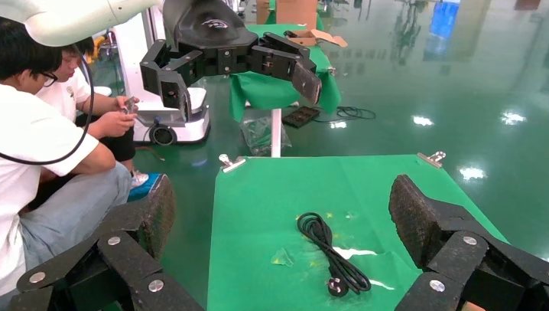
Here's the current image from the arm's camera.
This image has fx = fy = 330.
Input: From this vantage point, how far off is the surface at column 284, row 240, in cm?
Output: 67.8 cm
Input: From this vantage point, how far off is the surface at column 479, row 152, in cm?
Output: 229.9 cm
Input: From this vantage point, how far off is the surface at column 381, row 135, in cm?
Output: 245.9 cm
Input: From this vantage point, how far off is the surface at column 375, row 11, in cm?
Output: 488.1 cm
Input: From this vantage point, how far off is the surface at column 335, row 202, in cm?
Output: 78.4 cm
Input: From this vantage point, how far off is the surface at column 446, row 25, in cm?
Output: 439.2 cm
